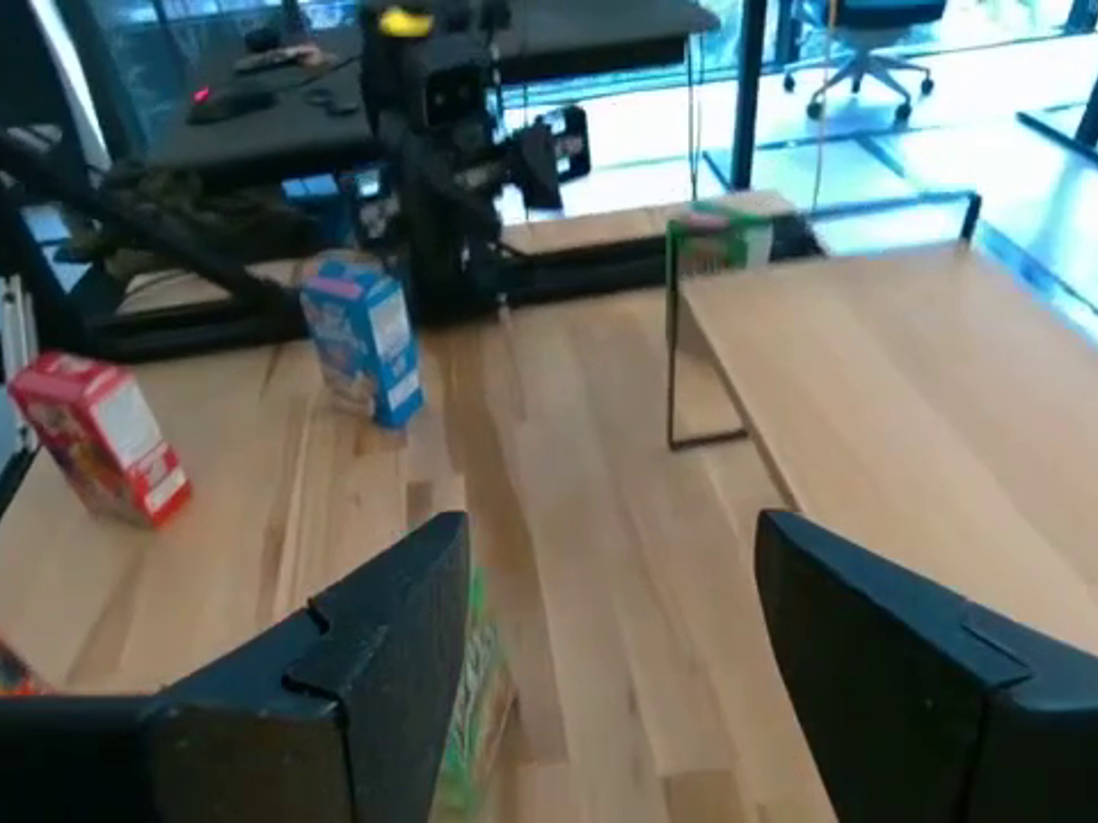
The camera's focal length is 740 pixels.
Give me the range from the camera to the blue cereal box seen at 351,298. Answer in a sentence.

The distance between the lens and the blue cereal box seen at 351,298 is 21.5 inches.

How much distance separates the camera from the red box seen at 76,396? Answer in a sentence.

The red box seen at 76,396 is at a depth of 18.8 inches.

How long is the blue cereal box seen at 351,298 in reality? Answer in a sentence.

The longest side of the blue cereal box seen at 351,298 is approximately 5.3 inches.

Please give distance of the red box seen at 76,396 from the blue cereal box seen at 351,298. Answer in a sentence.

As the crow flies, the red box seen at 76,396 to the blue cereal box seen at 351,298 is 7.5 inches.

